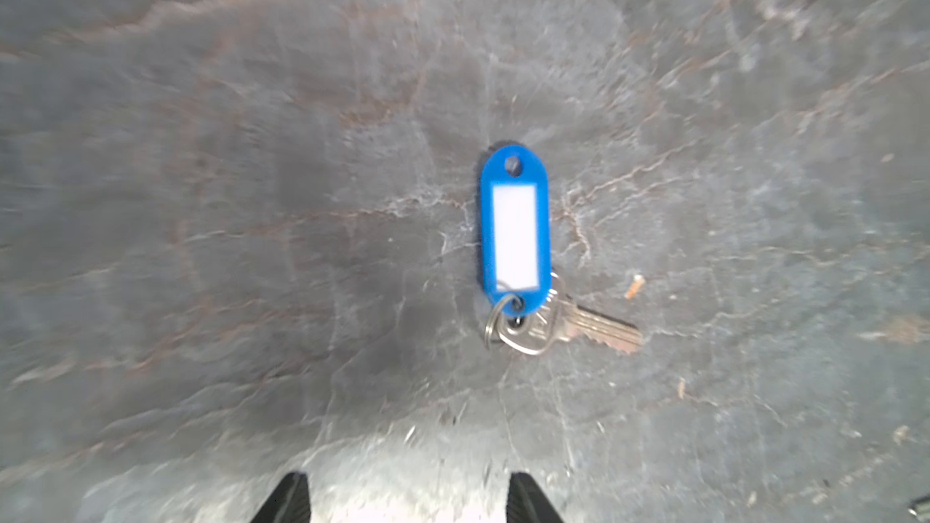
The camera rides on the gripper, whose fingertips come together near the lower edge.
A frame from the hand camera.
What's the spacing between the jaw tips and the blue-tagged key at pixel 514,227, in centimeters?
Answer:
7.7cm
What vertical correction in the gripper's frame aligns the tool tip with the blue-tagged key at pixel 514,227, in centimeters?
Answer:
4.0cm up
